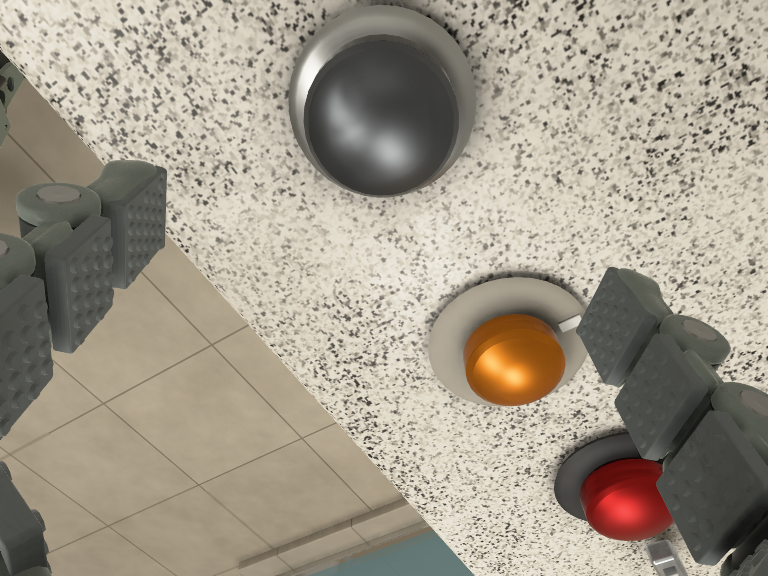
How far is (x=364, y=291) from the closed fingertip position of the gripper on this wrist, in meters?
0.216

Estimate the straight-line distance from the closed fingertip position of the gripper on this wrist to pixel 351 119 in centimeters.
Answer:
13.0

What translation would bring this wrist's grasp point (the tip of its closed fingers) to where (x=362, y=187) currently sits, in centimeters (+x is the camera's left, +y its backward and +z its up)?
(1.2, -13.2, 4.2)

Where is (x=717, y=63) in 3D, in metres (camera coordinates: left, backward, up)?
(-0.173, -0.289, 0.117)

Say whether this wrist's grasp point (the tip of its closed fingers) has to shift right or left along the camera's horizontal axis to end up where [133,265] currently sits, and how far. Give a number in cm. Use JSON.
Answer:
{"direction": "left", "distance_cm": 5.8}

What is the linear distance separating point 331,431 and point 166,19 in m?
1.445

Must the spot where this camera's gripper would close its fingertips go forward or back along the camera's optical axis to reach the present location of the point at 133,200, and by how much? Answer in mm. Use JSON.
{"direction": "back", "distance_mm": 28}

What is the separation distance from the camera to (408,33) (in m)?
0.273

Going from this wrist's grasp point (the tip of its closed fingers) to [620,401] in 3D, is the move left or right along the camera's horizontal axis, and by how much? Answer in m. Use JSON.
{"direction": "right", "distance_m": 0.055}

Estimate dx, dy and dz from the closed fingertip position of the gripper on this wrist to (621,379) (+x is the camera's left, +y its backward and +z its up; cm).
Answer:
(-5.9, 0.9, -3.2)

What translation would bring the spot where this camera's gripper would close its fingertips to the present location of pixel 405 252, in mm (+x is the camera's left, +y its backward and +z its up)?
(-13, -200, 13)

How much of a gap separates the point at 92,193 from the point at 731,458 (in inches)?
5.21

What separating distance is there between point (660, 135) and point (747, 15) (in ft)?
0.217

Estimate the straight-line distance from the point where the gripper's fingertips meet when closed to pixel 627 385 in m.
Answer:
0.067

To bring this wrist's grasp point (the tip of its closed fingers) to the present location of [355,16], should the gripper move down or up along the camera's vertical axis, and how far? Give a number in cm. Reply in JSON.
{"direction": "up", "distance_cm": 12.3}

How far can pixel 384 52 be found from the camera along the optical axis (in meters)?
0.249

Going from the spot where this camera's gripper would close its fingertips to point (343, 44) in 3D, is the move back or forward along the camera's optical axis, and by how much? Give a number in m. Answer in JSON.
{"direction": "forward", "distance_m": 0.127}

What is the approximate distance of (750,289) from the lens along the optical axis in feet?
1.182

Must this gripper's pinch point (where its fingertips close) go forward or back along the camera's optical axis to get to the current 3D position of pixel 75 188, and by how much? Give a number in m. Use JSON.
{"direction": "back", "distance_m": 0.033}

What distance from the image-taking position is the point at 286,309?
1.223 ft
